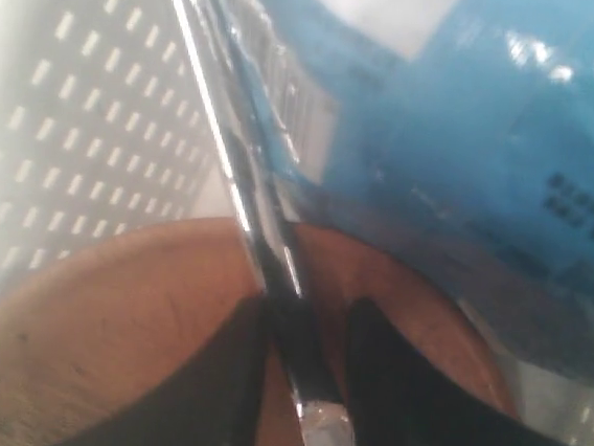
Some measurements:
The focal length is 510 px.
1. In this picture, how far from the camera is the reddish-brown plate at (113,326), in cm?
About 10.8 cm.
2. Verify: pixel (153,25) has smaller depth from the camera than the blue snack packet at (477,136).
Nope.
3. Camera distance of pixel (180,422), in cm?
About 6.8 cm.
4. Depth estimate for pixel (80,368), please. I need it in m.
About 0.109 m.
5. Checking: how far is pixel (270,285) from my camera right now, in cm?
About 11.4 cm.
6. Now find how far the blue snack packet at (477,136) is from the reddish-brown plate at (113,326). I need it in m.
About 0.082 m.
